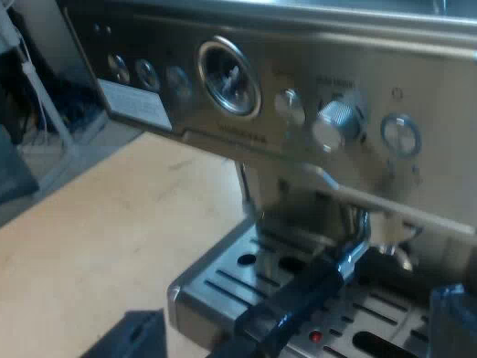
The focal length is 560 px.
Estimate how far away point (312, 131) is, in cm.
27.4
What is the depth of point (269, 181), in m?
0.533
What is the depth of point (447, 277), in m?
0.456
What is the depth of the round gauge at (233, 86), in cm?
28.0
